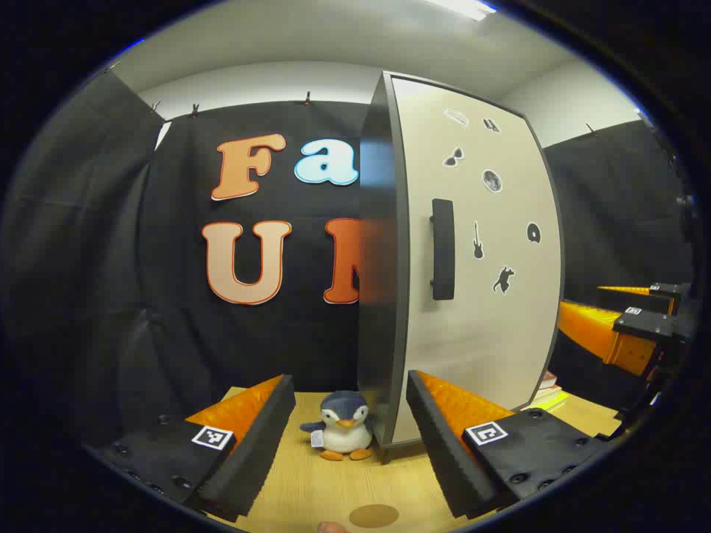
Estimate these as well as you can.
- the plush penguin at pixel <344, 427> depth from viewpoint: 0.401 meters
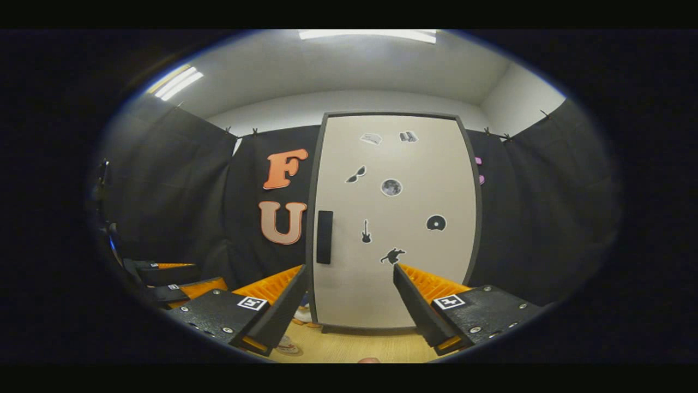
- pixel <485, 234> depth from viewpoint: 0.805 meters
